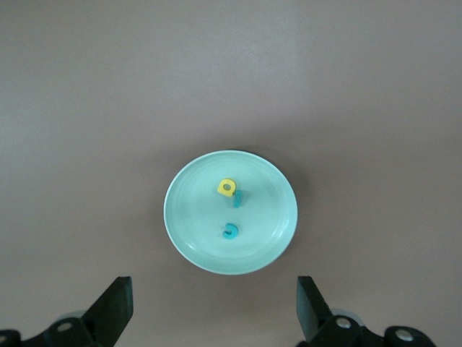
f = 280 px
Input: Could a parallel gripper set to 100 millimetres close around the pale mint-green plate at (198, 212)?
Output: no
